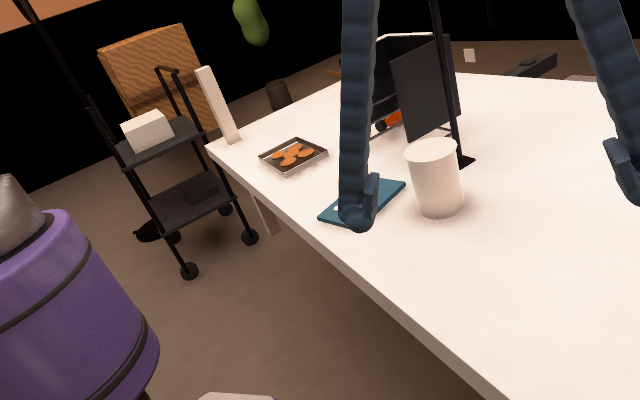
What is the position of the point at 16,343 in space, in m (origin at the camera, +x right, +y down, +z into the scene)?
(-0.461, 0.218, 0.636)

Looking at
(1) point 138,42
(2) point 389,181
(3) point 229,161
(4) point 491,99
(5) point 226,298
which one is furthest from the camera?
(1) point 138,42

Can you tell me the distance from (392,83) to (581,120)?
457 mm

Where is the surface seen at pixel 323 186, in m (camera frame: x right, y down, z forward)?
(0.009, -0.034, 1.068)

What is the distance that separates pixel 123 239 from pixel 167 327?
130.8cm

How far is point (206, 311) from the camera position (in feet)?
6.888

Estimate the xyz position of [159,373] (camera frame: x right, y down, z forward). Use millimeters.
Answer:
(-703, 760, 1834)

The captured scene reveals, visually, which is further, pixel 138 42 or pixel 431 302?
pixel 138 42

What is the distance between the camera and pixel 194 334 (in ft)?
6.498

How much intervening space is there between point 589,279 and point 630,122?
1.268ft

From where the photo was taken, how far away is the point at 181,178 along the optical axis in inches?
152.58

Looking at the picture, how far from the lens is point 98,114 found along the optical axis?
2412 mm

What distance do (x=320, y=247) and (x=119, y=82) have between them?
2363 millimetres

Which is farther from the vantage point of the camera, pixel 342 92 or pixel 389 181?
pixel 389 181

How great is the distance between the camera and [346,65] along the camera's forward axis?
30.4cm

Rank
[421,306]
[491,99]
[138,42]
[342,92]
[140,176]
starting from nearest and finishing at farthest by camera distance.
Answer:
1. [342,92]
2. [421,306]
3. [491,99]
4. [138,42]
5. [140,176]

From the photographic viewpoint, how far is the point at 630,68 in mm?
259

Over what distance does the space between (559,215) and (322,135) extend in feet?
2.671

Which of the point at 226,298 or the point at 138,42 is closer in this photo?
the point at 226,298

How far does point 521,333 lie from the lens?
21.43 inches

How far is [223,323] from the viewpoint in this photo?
78.07 inches

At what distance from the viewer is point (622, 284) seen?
1.836 feet

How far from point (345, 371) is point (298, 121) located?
94.7 centimetres
